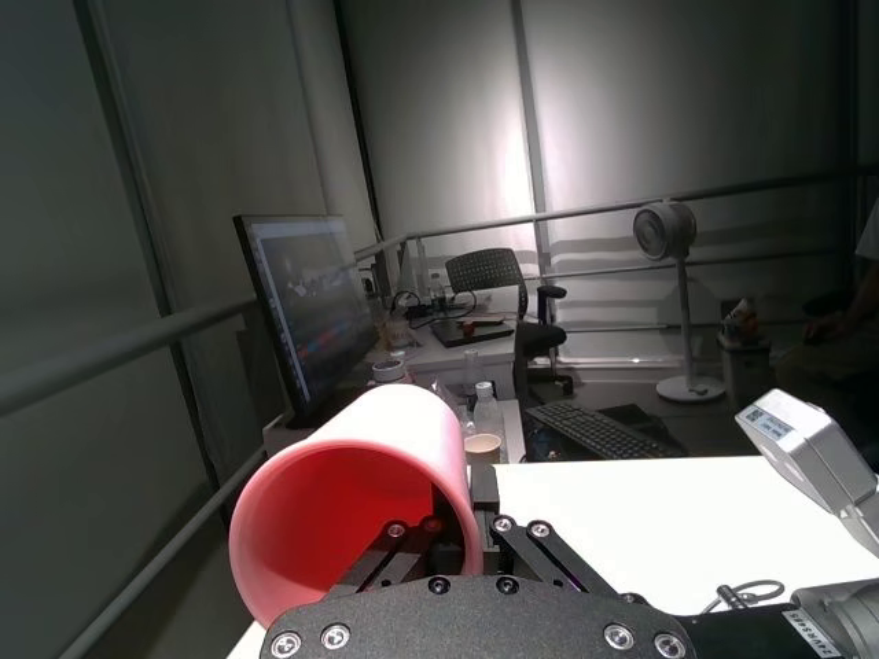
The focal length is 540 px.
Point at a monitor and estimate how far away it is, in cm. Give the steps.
Position in the image: (305, 309)
Opposite edges: (286, 216), (339, 382)
Size in pixels = √((339 - 286)² + (382 - 216)²) = 174 px
Physical size ≈ 36.3 cm
Depth = focal length × physical size / size in pixels = 540 × 36.3 / 174 = 112.7 cm
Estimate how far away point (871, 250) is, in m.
1.99
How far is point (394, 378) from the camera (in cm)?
108.5
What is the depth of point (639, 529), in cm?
53.5
